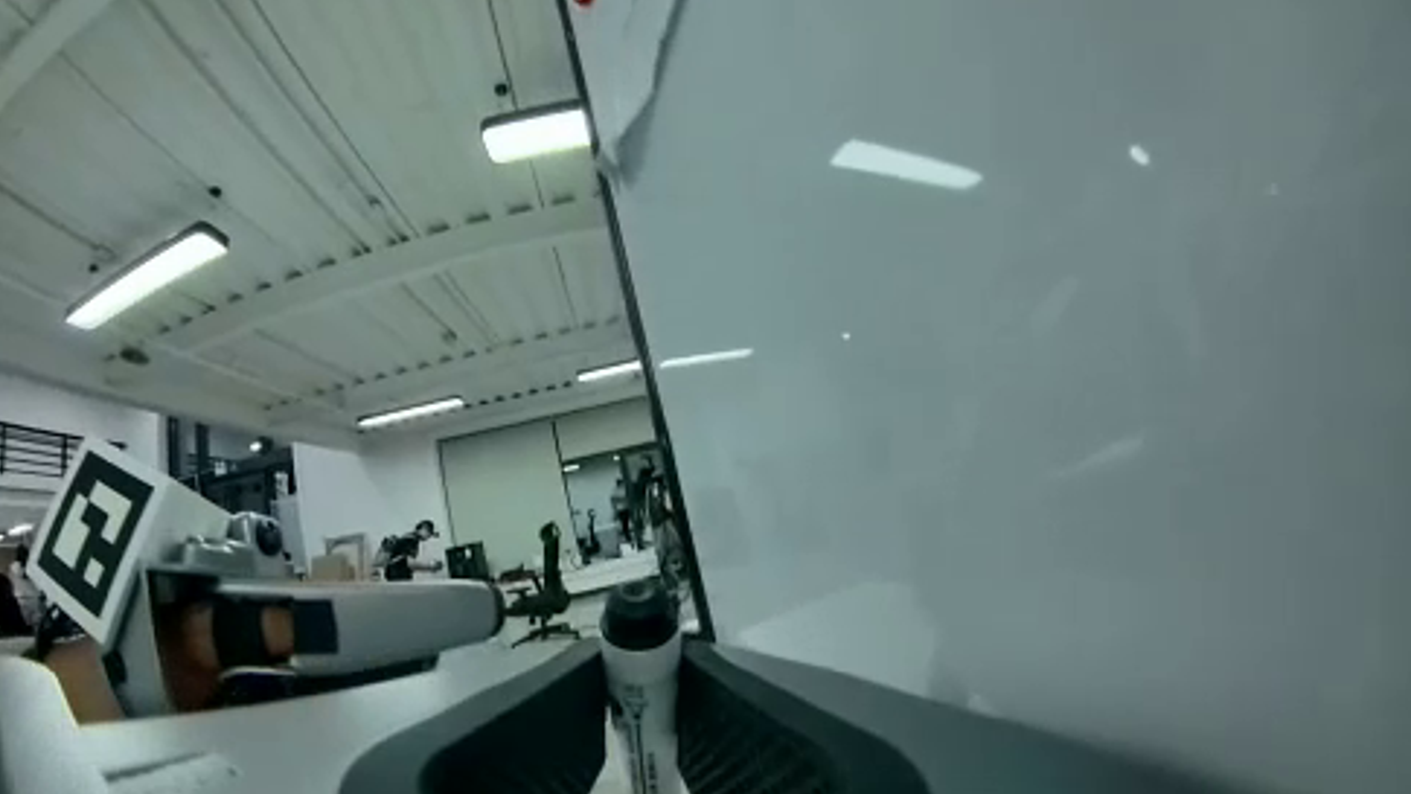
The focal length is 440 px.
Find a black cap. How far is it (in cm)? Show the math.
Pixel: (638, 618)
Edge pixels: (603, 615), (676, 615)
Apparent span = 676 - 603 = 73 px
Real span ≈ 1.6 cm
Depth = focal length · real span / apparent span = 440 · 1.6 / 73 = 9.6 cm
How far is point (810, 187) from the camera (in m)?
0.078
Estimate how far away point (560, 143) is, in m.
1.470
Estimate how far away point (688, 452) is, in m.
0.212
